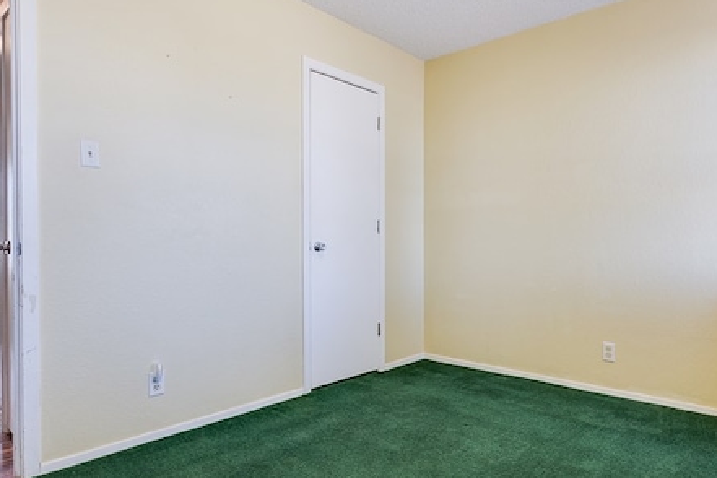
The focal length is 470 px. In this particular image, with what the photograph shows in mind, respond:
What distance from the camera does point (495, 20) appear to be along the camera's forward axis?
3.25 m

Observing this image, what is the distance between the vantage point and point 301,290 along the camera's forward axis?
3206 mm

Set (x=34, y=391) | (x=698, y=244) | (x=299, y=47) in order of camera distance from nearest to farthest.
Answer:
(x=34, y=391) < (x=698, y=244) < (x=299, y=47)

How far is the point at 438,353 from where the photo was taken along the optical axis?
400 centimetres

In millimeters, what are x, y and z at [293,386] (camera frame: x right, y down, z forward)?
(-409, 967, 3137)

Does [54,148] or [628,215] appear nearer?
[54,148]

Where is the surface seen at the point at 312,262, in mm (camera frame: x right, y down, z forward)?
(-295, 165, 3289)

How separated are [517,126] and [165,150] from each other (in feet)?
7.86

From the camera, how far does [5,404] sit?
2.70 m

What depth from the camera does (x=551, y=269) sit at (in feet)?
10.6

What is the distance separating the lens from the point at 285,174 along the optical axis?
311cm

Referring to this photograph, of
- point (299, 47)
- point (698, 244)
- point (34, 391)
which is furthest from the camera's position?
point (299, 47)

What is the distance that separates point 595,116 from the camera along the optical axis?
9.88 ft

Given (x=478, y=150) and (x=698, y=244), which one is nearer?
(x=698, y=244)

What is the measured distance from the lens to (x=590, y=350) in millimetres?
3030

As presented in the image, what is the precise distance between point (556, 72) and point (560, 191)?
84cm

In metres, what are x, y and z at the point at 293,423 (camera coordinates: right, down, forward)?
(-0.35, 1.04, 2.68)

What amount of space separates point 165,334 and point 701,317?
3.02 m

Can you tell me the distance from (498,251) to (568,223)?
0.60m

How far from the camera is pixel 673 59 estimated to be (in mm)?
2668

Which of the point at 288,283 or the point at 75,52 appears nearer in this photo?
the point at 75,52

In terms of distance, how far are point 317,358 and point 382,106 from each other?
6.53 feet

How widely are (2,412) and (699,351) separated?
3.93 meters
